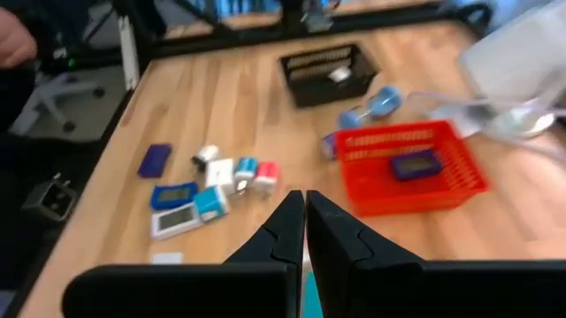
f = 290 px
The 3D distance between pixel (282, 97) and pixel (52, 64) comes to 0.61 metres.
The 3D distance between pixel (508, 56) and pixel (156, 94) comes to 0.60 metres.
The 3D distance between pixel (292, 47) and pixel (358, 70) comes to 0.20 metres.
